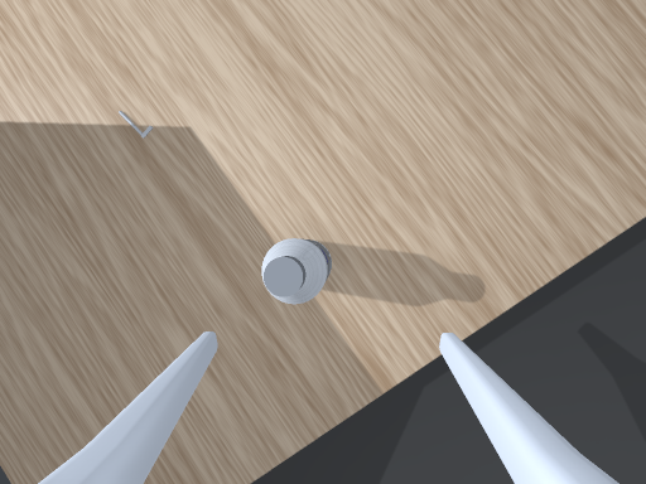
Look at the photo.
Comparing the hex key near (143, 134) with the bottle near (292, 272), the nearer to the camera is the bottle.
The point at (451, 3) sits 11.8 inches from the camera.
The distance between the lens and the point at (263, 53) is 12.6 inches.
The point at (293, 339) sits 12.4 inches from the camera.
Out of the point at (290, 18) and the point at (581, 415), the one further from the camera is the point at (290, 18).
